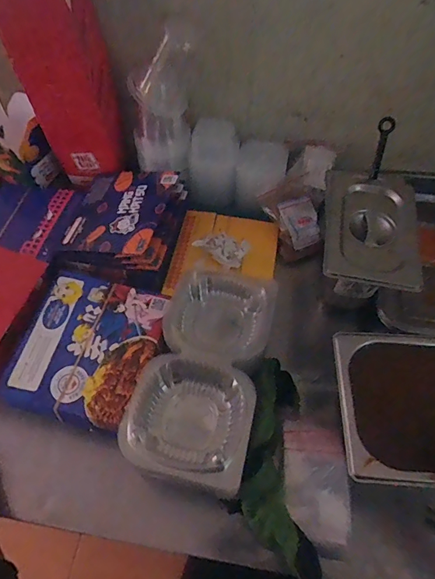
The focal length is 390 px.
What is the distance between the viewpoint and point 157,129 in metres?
0.608

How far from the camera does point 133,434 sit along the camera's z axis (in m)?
0.385

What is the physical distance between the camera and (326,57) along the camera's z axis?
57.0cm

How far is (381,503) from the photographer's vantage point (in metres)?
0.453

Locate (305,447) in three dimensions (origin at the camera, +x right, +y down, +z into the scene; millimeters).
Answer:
(106, 189, 470)

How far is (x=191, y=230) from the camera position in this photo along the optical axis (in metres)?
0.637

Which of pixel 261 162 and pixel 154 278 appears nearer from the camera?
pixel 154 278

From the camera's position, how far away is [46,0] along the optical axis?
1.486 ft

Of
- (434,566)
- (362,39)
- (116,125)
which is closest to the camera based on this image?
(434,566)

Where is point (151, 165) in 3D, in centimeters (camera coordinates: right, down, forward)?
(-11.0, -20.7, 65.3)

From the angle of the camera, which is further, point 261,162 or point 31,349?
point 261,162

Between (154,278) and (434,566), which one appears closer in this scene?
(434,566)

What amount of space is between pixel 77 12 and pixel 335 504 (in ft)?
2.156

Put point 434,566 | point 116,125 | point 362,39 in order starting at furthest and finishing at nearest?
1. point 116,125
2. point 362,39
3. point 434,566

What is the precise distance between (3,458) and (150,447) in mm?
234

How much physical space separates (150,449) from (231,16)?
56.2 centimetres

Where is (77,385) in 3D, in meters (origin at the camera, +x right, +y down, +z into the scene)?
(-0.161, 0.111, 0.451)

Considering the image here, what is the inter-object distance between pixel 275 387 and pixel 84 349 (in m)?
0.240

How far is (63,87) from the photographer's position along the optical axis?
541 mm

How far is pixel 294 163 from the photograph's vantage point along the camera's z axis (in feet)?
2.091

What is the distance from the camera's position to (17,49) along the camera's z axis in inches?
19.74

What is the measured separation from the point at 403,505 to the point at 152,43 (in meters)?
0.683

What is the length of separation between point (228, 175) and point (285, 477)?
1.518ft
